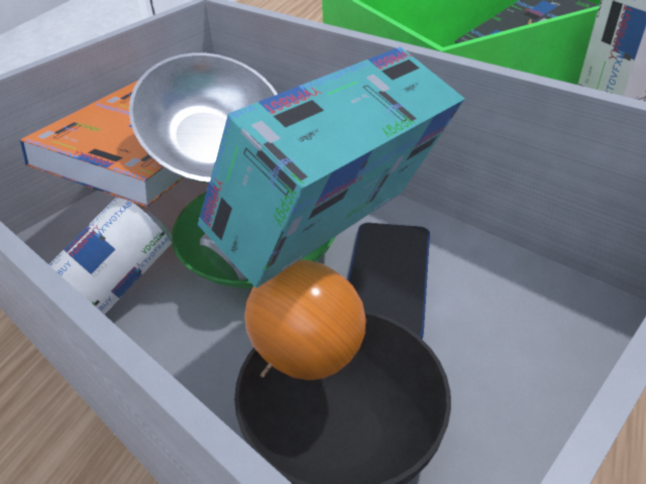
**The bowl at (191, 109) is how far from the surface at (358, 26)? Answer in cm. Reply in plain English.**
distance from the surface at (358, 26) to the bowl at (191, 109) is roughly 24.3cm

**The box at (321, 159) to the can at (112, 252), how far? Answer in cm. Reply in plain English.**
The actual distance between the box at (321, 159) and the can at (112, 252) is close to 25.4cm.

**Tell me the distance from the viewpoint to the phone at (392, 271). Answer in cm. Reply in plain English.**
From where the picture was taken, the phone at (392, 271) is about 53.6cm away.

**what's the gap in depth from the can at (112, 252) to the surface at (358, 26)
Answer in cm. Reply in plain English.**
Along the optical axis, the surface at (358, 26) is offset behind the can at (112, 252) by 18.2cm.

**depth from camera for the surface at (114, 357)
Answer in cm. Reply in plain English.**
From the lens, the surface at (114, 357) is about 27.1cm away.

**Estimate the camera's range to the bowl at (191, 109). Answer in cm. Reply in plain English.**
In this image, the depth of the bowl at (191, 109) is roughly 52.7cm.

